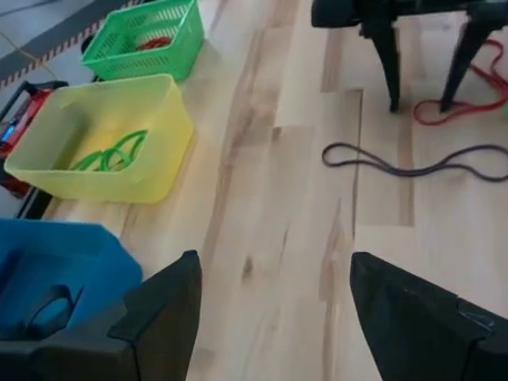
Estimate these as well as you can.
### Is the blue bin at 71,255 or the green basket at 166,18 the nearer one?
The blue bin

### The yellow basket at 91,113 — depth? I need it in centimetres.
Roughly 45.9 centimetres

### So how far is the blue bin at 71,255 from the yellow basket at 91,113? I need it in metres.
Roughly 0.192 metres

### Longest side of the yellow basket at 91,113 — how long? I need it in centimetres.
Roughly 19.4 centimetres

